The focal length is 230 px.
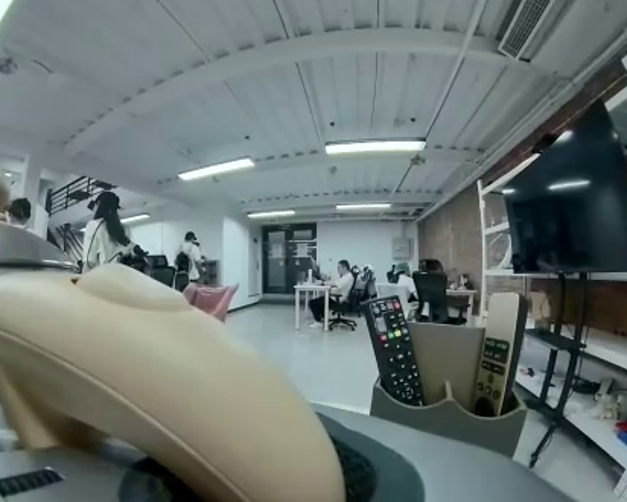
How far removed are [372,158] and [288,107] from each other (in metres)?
1.760

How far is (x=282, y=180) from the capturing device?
462.2 centimetres

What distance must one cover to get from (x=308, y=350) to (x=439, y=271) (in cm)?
177.9

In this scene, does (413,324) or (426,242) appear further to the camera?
(426,242)

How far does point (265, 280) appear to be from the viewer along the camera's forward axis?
4.760m

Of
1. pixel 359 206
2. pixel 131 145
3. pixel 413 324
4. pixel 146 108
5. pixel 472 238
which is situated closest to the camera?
pixel 413 324

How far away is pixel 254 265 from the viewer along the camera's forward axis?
4875mm

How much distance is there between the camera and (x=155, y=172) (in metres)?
3.676

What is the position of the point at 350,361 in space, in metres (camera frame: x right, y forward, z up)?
(0.437, 2.336, -1.189)

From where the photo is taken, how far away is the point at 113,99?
179.5 centimetres

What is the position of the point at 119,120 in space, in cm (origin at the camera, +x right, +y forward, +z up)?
(-220.3, 203.7, 167.5)

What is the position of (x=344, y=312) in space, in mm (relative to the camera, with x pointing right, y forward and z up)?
(609, 4253, -1149)

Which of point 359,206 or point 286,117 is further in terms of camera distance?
point 359,206

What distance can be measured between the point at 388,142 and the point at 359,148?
1.166 feet

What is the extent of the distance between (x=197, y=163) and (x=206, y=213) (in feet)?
4.090

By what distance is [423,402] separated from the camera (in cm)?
22.3

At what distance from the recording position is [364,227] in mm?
4984

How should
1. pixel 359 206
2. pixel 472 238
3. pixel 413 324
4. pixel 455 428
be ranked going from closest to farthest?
pixel 455 428 → pixel 413 324 → pixel 472 238 → pixel 359 206

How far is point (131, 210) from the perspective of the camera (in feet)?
14.232

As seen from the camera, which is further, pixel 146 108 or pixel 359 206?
pixel 359 206

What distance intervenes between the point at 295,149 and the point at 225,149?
3.587ft

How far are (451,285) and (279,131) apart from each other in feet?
12.118

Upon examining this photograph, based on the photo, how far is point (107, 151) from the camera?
8.605ft
